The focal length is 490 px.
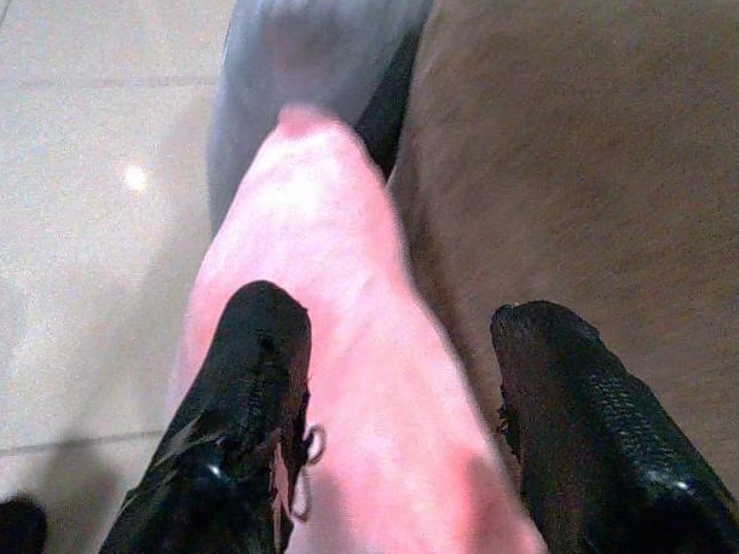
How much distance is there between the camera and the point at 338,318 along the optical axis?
20.1cm

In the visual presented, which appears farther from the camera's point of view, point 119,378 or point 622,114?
point 119,378

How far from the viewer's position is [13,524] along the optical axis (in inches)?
19.34

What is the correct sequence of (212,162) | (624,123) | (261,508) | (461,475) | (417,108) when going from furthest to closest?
1. (212,162)
2. (417,108)
3. (624,123)
4. (461,475)
5. (261,508)

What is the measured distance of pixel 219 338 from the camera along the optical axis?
0.08m

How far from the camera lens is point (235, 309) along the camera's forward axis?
83mm

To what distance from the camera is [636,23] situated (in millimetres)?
238

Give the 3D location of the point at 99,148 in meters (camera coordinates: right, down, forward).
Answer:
(-0.404, -0.193, 0.727)

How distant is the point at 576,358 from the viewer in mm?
73

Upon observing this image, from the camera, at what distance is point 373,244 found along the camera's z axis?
9.09 inches

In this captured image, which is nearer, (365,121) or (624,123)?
(624,123)

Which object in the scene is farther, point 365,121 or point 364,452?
point 365,121

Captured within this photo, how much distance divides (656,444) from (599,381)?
10mm

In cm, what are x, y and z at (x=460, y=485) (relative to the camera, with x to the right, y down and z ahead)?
(2.8, 6.4, 15.2)

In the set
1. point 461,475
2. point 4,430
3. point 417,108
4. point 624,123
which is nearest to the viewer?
point 461,475

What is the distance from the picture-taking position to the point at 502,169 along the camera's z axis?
0.706 ft

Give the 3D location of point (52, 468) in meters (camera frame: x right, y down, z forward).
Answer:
(-0.338, 0.205, 0.520)

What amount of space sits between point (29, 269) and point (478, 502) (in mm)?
670

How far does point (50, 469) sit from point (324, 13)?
536 millimetres

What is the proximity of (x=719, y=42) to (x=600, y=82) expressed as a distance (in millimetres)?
61

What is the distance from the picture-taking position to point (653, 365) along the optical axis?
6.63 inches

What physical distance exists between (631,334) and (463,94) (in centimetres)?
14.1

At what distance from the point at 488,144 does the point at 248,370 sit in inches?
7.37
